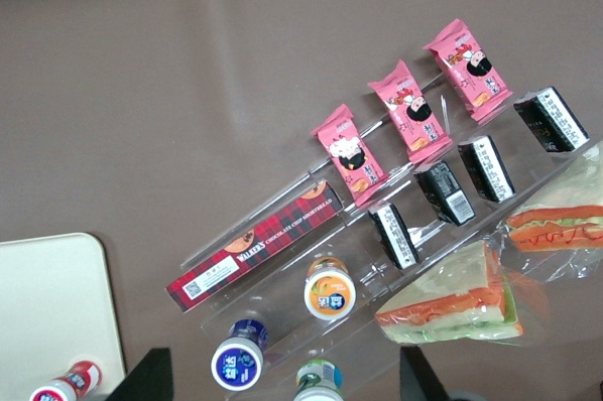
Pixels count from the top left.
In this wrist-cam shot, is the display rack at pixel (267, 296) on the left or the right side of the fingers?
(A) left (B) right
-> A
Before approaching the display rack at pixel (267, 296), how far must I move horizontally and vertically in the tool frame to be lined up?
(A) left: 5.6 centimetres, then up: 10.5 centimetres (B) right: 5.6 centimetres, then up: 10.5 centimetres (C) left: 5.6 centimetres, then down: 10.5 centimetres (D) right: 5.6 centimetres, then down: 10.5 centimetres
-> C
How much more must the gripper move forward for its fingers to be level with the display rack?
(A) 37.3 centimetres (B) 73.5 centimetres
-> A
